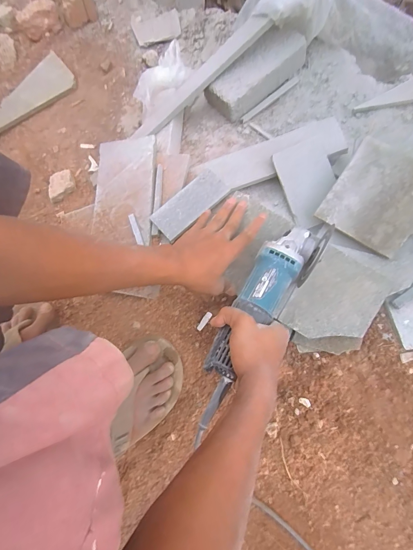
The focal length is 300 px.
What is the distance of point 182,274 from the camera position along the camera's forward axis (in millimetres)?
390

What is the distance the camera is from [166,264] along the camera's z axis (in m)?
0.376

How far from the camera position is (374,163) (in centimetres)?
48.7

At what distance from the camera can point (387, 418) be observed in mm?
480

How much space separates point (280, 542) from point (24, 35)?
128.6 centimetres

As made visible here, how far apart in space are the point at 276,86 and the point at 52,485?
0.742 metres

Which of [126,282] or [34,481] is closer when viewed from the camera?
[34,481]

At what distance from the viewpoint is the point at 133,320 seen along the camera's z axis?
551 millimetres

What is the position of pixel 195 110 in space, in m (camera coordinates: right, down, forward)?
(-0.026, -0.379, 0.686)

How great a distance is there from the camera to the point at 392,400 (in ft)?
1.607

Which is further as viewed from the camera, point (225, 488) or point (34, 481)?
point (225, 488)

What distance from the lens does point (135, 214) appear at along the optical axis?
581 mm

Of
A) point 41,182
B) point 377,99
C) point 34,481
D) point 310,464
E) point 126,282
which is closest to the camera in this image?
point 34,481

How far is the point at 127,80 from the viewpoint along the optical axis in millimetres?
768

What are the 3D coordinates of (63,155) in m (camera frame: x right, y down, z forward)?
(-0.349, -0.292, 0.726)

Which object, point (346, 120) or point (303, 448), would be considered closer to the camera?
point (303, 448)

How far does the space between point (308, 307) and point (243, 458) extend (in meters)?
0.273

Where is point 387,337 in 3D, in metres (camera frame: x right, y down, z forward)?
(0.313, 0.109, 0.515)

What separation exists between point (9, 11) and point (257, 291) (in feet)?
3.503

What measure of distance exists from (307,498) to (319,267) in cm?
36.2

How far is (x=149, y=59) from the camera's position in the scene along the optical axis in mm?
756

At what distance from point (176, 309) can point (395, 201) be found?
0.412 meters

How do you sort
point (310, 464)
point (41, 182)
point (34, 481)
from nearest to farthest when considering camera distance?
1. point (34, 481)
2. point (310, 464)
3. point (41, 182)
